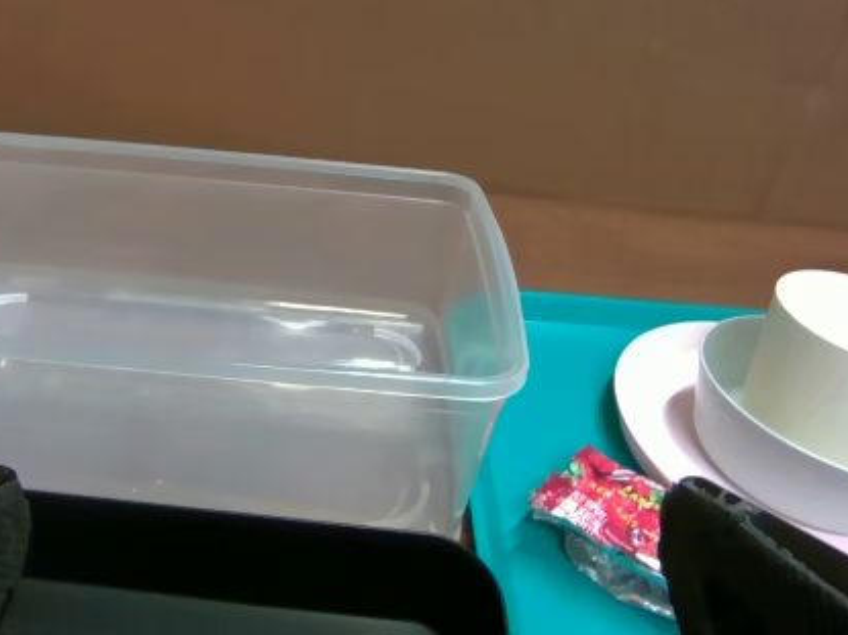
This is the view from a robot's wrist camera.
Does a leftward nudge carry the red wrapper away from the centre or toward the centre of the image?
toward the centre

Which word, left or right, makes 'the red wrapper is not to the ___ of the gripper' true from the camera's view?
left

